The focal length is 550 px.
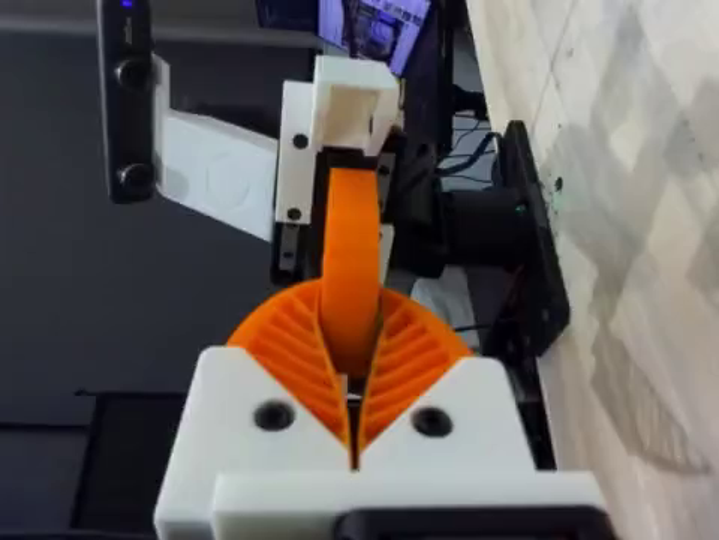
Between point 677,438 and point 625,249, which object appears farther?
point 625,249

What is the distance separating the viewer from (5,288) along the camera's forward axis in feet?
7.941

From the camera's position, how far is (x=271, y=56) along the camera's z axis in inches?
123.21

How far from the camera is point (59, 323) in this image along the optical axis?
235.5 centimetres

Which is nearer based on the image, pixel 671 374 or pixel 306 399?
pixel 306 399

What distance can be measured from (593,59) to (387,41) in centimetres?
68.8

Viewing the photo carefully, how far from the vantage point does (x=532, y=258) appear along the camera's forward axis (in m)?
0.422

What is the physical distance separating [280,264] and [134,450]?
1745 mm

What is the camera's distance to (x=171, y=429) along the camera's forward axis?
183.1 centimetres

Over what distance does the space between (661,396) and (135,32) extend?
0.334 metres

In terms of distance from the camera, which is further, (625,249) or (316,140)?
(625,249)

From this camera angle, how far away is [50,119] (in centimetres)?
287.4

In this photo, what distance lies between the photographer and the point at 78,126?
286.2 centimetres

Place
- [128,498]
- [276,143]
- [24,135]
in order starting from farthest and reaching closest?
[24,135] > [128,498] > [276,143]

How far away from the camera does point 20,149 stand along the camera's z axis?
2.777m

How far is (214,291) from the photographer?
2462 millimetres

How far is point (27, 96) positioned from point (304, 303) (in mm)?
3459

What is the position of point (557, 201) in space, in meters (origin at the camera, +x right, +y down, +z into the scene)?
(0.144, -0.050, 0.404)

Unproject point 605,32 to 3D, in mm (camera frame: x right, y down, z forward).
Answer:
(151, -146, 340)

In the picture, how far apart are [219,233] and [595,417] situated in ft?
7.973

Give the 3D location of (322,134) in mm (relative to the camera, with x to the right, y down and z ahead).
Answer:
(-16, -60, 242)

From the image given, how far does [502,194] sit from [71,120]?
9.975ft

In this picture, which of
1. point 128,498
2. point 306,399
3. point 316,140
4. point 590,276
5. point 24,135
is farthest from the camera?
point 24,135
